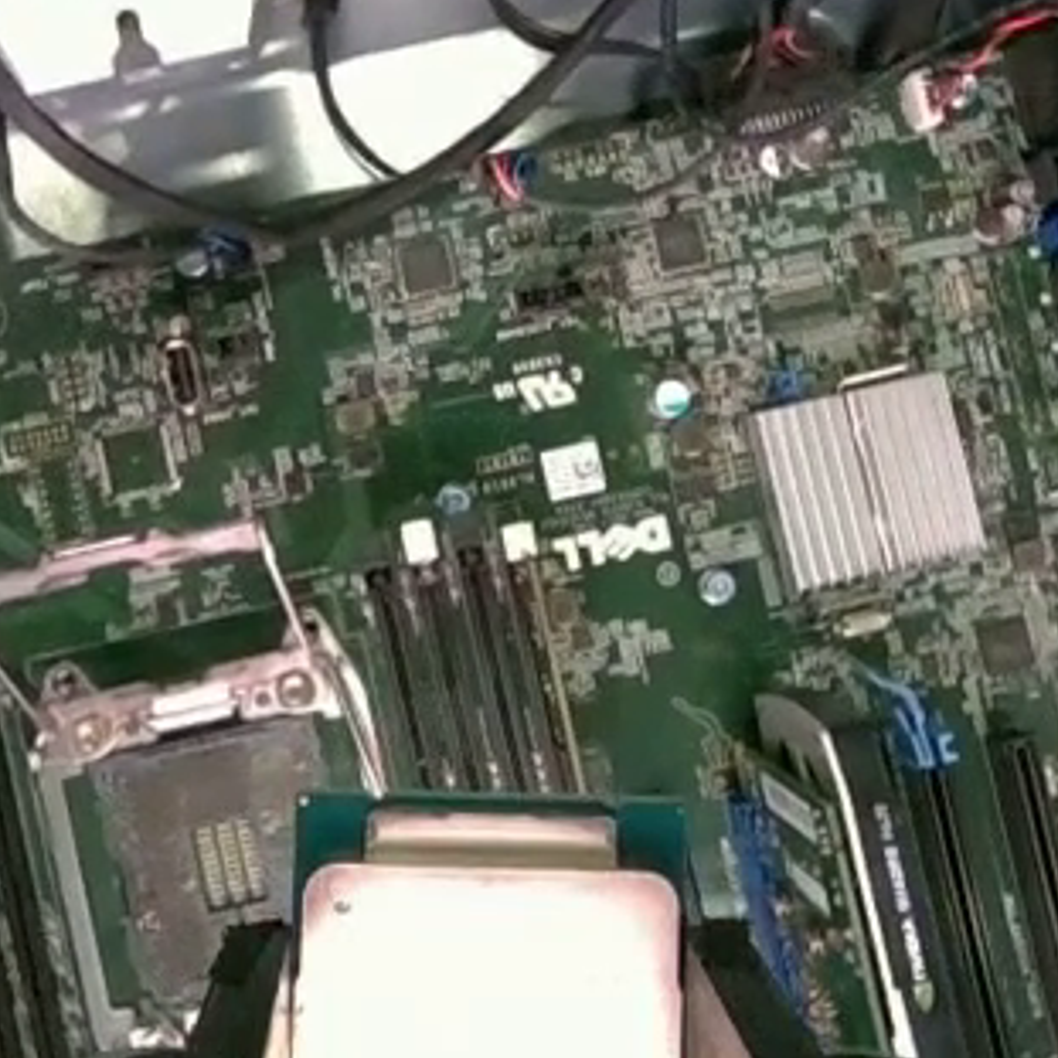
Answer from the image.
1. Planning a pinch grasp on the silver heatsink: how wide is it?
4.4 centimeters.
2. So how far away from us is the silver heatsink in this picture?
30.1 centimeters.
3. Along the viewing direction, how far away is the green motherboard?
30.8 centimeters.
